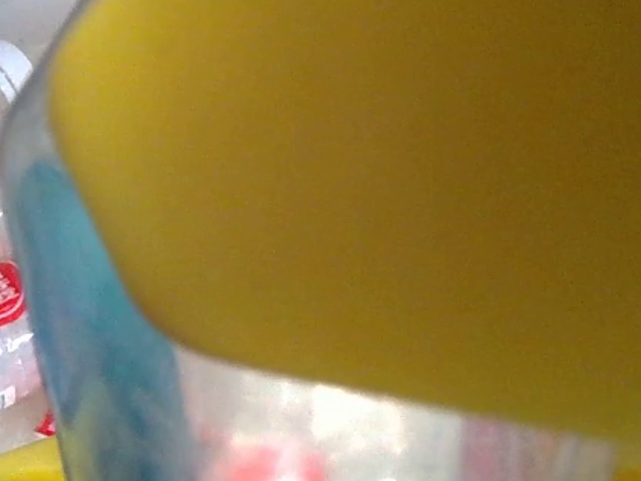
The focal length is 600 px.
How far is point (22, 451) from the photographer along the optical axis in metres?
0.075

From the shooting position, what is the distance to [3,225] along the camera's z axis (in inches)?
9.67

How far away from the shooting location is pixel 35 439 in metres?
0.273

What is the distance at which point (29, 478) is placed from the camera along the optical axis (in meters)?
0.073
